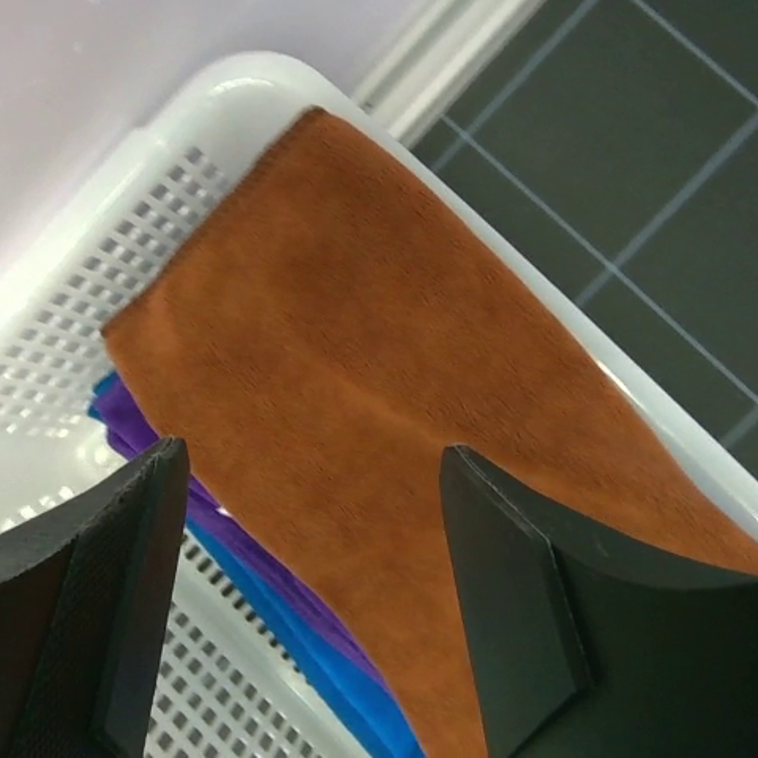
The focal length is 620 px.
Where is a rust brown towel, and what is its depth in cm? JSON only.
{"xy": [332, 335], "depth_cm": 24.0}
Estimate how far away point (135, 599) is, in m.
0.11
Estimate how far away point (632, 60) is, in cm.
31.9
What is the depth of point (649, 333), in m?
0.32
